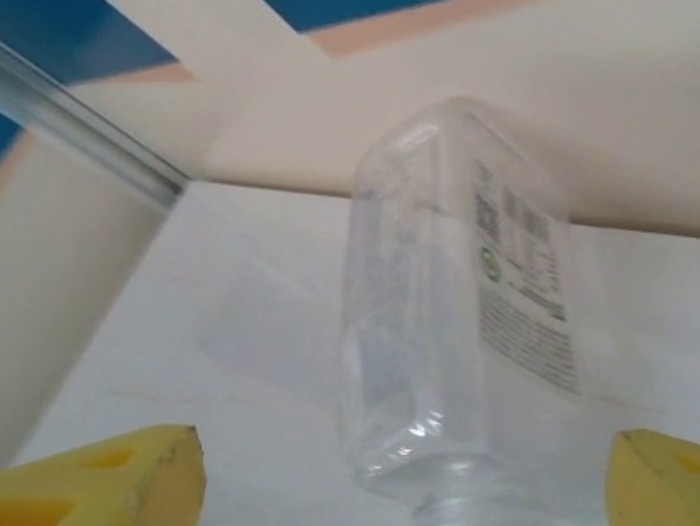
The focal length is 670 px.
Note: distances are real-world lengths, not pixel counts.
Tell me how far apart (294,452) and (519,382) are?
17.3cm

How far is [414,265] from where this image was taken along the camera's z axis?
0.218 metres

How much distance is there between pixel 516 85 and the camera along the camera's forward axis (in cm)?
22.8

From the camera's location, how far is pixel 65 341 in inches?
25.10

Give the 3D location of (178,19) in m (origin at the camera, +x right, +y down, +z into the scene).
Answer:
(-0.083, -0.118, 0.321)

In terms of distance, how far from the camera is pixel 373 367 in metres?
0.208

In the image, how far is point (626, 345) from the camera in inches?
9.61

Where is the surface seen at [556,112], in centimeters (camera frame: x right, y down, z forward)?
(7.4, -5.4, 23.1)

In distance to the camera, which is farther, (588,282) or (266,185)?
(266,185)

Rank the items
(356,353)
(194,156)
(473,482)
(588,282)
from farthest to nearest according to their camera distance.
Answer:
(194,156)
(588,282)
(356,353)
(473,482)

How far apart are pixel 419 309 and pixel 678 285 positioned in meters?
0.106

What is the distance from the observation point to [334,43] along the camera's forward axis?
26.5cm

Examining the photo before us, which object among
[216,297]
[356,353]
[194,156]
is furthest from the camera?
[194,156]

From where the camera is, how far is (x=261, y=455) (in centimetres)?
35.9

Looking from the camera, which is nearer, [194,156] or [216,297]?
[216,297]

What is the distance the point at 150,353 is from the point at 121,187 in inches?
8.24

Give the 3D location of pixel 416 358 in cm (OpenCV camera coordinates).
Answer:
(2.0, 2.8, 19.8)

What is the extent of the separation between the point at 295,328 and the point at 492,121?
18.7 centimetres

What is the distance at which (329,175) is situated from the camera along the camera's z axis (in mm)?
422

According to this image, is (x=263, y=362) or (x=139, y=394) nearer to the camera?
(x=263, y=362)

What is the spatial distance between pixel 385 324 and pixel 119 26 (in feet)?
0.843

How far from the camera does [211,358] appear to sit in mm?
442

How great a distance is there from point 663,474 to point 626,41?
143 millimetres
